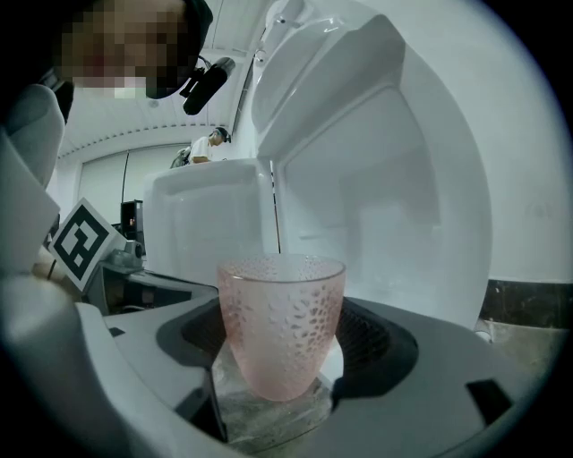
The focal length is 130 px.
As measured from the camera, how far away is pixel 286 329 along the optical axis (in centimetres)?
5.4

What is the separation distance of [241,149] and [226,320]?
106.25 inches

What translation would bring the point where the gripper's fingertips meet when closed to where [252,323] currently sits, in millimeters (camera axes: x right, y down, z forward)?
(-9, -10, -52)

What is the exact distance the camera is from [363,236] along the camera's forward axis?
282mm

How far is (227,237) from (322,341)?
275mm

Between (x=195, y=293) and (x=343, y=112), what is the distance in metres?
0.265

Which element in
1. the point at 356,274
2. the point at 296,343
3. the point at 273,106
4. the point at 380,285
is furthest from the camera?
the point at 356,274

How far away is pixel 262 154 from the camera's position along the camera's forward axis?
251 millimetres

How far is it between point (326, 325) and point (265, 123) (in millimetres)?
267

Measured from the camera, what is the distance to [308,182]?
27.6 cm

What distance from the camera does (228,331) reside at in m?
0.065

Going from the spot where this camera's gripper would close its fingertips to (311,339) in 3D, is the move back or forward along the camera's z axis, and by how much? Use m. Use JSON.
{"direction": "back", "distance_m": 0.049}

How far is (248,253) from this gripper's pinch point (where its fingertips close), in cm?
19.8

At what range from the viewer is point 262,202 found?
0.266 meters

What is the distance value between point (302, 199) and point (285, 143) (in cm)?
11.2

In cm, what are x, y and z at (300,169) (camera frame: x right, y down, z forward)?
(2.7, -12.3, 25.7)

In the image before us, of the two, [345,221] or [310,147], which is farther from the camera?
[345,221]

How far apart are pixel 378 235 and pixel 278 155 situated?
0.861 ft

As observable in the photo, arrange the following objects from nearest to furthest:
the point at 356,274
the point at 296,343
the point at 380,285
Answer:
1. the point at 296,343
2. the point at 380,285
3. the point at 356,274

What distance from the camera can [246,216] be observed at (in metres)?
0.287

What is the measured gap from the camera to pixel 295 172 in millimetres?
259

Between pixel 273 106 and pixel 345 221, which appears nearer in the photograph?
pixel 273 106

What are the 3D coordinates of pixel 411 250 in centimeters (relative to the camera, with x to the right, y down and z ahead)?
(22.4, 3.7, 19.2)

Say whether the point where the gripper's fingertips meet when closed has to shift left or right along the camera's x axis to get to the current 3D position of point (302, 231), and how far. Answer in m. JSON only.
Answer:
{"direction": "right", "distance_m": 0.038}

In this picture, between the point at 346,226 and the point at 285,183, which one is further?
the point at 346,226

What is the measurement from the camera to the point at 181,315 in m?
0.048

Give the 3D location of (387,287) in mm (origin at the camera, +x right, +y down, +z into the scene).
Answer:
(210, 120, 234)
